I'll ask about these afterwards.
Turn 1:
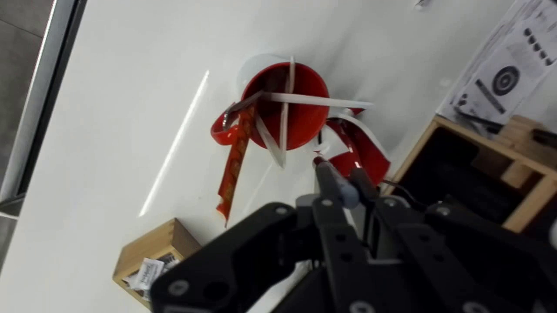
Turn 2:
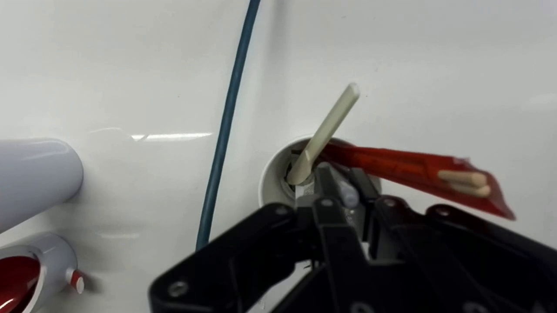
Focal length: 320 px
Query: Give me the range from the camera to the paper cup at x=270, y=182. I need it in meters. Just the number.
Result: 0.244
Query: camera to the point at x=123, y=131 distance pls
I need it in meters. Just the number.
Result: 0.347
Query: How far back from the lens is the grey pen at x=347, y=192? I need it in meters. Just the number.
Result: 0.144
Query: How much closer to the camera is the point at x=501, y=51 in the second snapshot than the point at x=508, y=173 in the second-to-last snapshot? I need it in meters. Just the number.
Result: 0.061
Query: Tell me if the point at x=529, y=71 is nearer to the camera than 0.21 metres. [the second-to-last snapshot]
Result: no
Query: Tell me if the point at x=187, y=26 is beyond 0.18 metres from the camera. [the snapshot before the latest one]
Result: yes
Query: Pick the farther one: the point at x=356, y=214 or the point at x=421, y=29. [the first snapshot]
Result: point at x=421, y=29
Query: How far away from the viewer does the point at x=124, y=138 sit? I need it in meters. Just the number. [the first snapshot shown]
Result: 0.401
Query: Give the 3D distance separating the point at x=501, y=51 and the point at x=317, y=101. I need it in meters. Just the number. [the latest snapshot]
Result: 0.185
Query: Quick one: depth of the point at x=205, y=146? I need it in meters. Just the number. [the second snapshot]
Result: 0.342
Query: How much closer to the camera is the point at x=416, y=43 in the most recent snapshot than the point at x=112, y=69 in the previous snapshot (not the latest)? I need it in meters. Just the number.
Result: 0.050
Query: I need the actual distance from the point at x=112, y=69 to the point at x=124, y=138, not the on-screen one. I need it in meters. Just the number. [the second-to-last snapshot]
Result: 0.084
